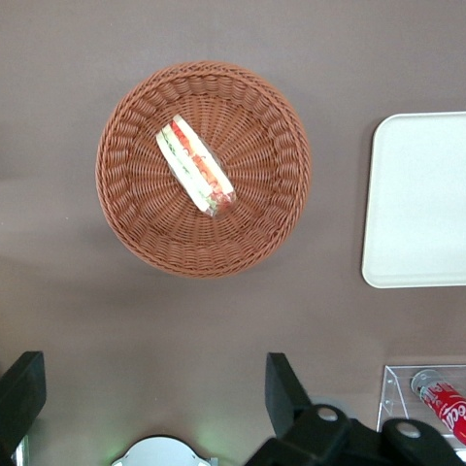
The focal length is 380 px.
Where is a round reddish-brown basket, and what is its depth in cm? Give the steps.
Location: (134, 193)
Edges: (202, 61), (202, 277)
Size in pixels = 277 - 61 = 216 px
Actual size: about 29.0 cm
Distance from the camera = focal length * actual size / size in pixels = 380 * 29.0 / 216 = 51.0 cm
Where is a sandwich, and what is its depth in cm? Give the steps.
Location: (195, 164)
Edges: (177, 179), (211, 154)
Size in pixels = sqrt((211 - 177)^2 + (179 - 154)^2) = 42 px
Actual size: about 5.3 cm
Distance from the camera = focal length * actual size / size in pixels = 380 * 5.3 / 42 = 48.0 cm
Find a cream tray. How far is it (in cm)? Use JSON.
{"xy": [430, 199], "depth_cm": 56.7}
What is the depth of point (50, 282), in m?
0.61
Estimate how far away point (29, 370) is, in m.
0.13
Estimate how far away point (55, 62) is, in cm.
52.8
